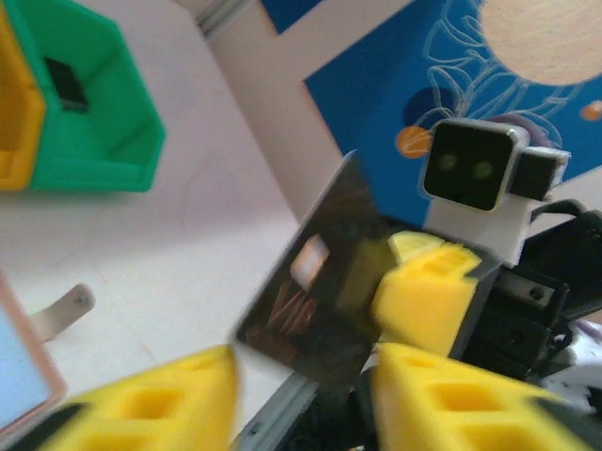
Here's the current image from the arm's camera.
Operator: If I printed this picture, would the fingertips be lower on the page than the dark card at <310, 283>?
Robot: yes
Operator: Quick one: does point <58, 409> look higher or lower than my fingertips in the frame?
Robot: lower
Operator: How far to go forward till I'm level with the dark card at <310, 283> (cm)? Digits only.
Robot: 1.2
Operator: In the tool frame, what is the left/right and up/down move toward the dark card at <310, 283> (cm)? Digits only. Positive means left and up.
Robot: [-0.1, 1.6]
